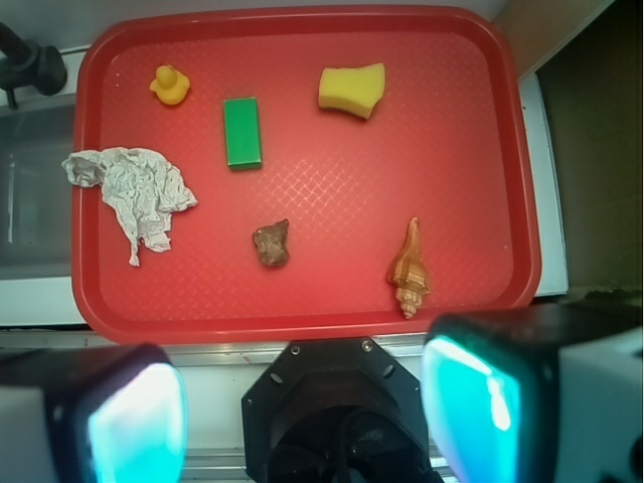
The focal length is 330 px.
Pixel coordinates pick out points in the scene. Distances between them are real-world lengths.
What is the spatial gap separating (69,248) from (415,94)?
1.139 feet

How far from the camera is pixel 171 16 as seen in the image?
296 millimetres

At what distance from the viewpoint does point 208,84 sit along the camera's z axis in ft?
0.989

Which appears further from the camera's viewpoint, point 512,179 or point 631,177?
point 512,179

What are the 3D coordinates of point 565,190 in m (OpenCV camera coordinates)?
(0.248, -0.053, 0.301)

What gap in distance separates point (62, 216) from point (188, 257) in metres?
0.124

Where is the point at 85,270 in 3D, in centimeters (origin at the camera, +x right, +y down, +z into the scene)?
(-18.8, 2.0, 27.3)

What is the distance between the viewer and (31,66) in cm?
26.9

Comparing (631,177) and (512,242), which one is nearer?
(631,177)

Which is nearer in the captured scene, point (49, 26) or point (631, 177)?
point (631, 177)

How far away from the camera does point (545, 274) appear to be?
298mm

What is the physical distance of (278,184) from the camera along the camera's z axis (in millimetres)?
297

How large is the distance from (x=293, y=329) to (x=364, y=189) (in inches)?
5.41

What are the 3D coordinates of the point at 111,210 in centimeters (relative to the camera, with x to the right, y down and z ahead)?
(-17.3, -3.2, 28.9)

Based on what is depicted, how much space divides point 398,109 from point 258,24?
15.4 centimetres

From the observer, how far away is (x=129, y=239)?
28.8 cm

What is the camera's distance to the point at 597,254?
0.272 m

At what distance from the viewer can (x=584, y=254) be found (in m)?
0.284

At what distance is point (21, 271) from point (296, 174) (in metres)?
0.267

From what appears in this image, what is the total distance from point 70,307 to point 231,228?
16.0 cm

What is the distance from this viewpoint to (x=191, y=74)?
30.2cm
